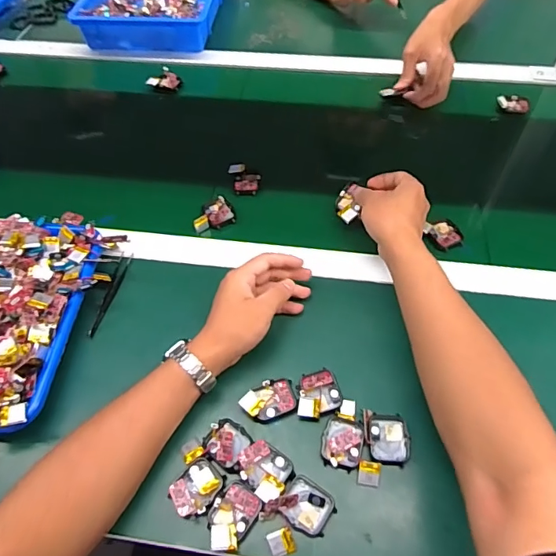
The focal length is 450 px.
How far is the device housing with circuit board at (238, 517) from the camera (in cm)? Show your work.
Opposite edges: (249, 488), (211, 550)
Physical size ≈ 6.4 cm
Apparent size = sqrt((249 - 211)^2 + (550 - 488)^2) = 73 px
Depth = focal length * physical size / apparent size = 450 * 6.4 / 73 = 39.5 cm
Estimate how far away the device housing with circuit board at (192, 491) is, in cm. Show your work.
Opposite edges: (218, 470), (176, 512)
Physical size ≈ 5.5 cm
Apparent size = sqrt((218 - 176)^2 + (512 - 470)^2) = 59 px
Depth = focal length * physical size / apparent size = 450 * 5.5 / 59 = 41.9 cm
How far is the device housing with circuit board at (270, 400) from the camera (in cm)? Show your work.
Opposite edges: (242, 410), (293, 389)
Physical size ≈ 5.5 cm
Apparent size = sqrt((293 - 242)^2 + (410 - 389)^2) = 55 px
Depth = focal length * physical size / apparent size = 450 * 5.5 / 55 = 45.0 cm
